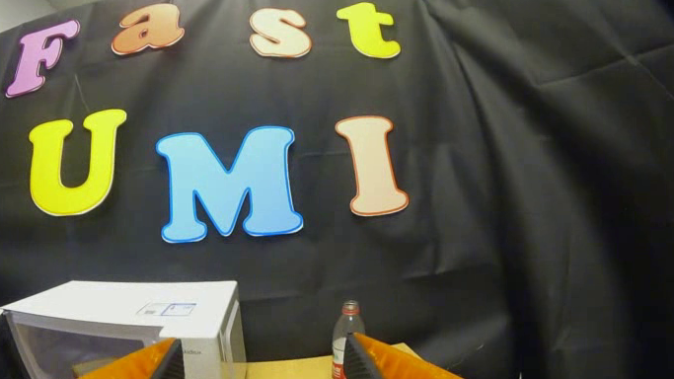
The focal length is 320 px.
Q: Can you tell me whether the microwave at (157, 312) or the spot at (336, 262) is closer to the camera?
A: microwave at (157, 312)
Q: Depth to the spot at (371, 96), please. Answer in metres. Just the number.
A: 0.877
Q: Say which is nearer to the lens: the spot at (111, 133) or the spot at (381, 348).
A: spot at (381, 348)
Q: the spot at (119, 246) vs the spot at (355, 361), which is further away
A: spot at (119, 246)
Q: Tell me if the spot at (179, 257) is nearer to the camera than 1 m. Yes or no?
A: yes
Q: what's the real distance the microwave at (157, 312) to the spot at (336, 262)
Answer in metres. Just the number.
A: 0.448
